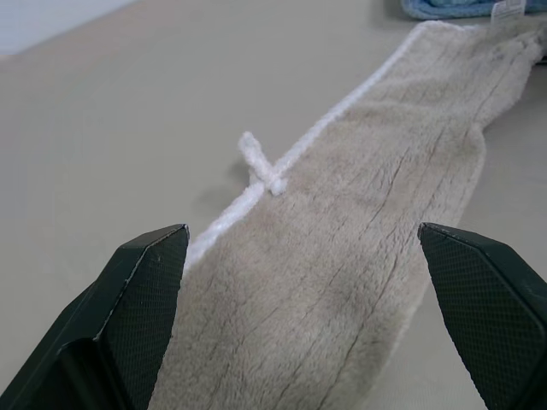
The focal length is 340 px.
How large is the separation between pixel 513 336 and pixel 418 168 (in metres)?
0.14

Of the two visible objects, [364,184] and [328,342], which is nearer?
[328,342]

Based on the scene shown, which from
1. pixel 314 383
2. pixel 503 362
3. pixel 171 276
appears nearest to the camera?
pixel 503 362

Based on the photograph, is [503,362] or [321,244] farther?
[321,244]

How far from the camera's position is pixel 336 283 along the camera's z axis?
14.9 centimetres

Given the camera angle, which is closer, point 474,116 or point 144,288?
point 144,288

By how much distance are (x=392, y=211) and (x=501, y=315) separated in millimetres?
109

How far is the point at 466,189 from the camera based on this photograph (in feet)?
0.58

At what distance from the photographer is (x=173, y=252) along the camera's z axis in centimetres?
9.2

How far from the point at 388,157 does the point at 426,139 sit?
0.094 feet

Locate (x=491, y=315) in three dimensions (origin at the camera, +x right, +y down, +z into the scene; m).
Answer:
(0.046, 0.023, 0.069)

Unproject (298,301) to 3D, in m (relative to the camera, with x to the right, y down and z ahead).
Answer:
(0.011, 0.041, 0.144)

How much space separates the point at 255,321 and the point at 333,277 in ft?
0.13

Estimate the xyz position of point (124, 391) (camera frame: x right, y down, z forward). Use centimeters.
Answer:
(-2.8, 3.4, 6.2)

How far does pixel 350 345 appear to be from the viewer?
13.2 cm

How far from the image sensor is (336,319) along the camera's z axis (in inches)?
5.45

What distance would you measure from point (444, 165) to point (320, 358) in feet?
0.42

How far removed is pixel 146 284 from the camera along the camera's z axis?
7.2cm

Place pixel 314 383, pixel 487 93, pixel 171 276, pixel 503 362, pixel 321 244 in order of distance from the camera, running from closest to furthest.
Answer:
pixel 503 362 → pixel 171 276 → pixel 314 383 → pixel 321 244 → pixel 487 93

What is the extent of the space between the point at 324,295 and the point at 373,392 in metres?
0.04

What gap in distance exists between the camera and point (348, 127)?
23.1 centimetres

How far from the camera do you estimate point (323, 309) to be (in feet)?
0.46

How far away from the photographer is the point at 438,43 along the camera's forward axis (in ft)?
0.98
